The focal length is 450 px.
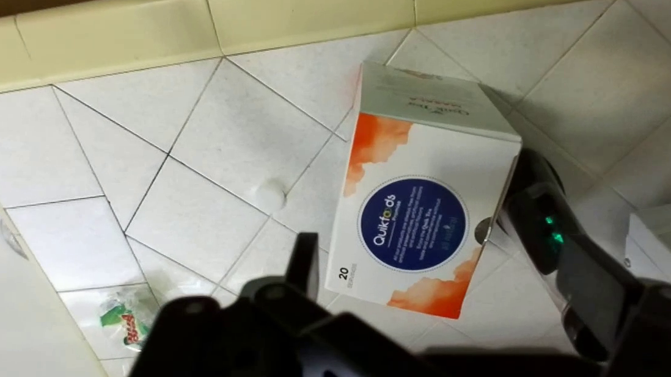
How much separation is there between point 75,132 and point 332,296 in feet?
0.96

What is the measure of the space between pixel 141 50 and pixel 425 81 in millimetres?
226

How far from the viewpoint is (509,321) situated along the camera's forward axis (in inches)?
18.96

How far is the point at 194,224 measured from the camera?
452 millimetres

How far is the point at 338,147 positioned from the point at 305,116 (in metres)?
0.04

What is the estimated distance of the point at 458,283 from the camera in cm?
29.1

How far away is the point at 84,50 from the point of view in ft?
1.22

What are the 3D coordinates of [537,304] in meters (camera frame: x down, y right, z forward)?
(0.124, 0.216, 0.467)

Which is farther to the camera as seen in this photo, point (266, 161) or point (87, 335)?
point (87, 335)

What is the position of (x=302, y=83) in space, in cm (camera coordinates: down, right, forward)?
(-8.7, -2.7, 37.6)

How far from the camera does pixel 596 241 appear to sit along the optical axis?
1.399 ft

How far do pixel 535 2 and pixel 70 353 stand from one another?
86.9 centimetres

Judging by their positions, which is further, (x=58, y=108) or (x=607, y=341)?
(x=58, y=108)

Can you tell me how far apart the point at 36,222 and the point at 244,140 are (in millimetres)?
241

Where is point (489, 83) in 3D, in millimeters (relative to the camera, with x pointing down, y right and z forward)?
(-86, 126, 365)

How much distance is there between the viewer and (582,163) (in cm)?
39.1

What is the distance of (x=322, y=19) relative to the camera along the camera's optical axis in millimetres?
348

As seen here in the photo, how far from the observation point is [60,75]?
383 mm

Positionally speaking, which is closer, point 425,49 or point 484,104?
point 484,104

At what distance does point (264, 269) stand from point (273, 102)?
0.18 m

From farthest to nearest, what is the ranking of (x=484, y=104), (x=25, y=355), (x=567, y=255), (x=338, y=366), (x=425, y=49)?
(x=25, y=355), (x=425, y=49), (x=484, y=104), (x=567, y=255), (x=338, y=366)

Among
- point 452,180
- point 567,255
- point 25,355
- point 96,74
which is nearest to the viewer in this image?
point 567,255

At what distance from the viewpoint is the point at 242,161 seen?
0.41 m
